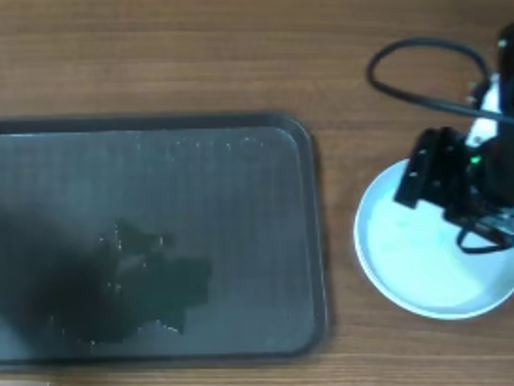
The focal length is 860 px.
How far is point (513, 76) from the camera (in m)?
0.635
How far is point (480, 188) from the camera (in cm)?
67.9
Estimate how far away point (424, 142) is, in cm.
74.2
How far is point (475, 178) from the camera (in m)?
0.683
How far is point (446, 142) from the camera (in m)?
0.723
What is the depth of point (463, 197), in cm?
70.9
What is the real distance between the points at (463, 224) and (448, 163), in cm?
5.4
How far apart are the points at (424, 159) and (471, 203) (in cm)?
6.1
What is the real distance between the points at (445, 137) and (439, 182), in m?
0.039
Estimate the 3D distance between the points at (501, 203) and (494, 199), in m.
0.007
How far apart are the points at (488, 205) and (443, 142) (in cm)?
7.0
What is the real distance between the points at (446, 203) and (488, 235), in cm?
5.4
